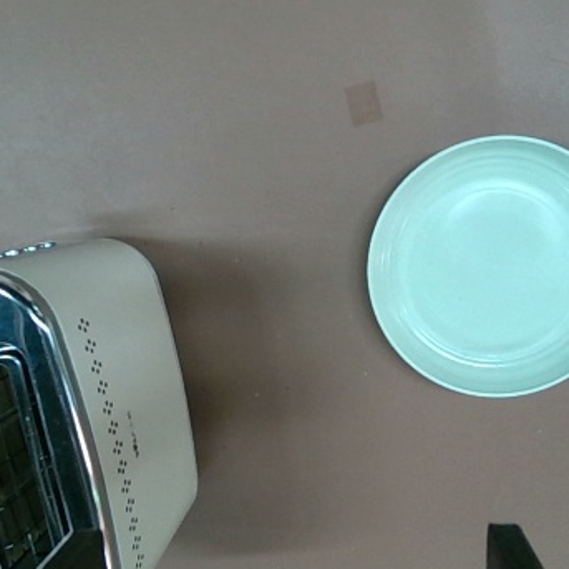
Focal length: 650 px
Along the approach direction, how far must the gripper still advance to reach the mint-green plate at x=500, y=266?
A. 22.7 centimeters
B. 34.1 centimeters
B
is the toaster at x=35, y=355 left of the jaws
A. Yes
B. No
A
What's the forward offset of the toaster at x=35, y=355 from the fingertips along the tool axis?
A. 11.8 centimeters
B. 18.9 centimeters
B
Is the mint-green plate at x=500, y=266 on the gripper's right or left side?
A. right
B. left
A
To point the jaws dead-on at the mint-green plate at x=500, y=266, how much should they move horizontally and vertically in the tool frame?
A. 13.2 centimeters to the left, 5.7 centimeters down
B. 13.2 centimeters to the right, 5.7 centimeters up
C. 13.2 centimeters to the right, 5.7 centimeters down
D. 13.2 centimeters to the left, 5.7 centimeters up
B
